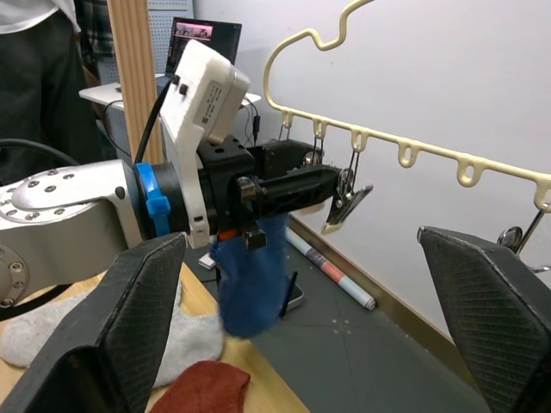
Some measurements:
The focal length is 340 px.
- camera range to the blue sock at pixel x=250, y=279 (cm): 25.2
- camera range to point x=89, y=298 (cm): 6.7
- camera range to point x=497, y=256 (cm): 7.5
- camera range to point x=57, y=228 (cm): 15.8
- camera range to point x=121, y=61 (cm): 41.5
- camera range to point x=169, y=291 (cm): 9.1
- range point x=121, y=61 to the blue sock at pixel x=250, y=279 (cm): 33.6
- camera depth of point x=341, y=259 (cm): 129.3
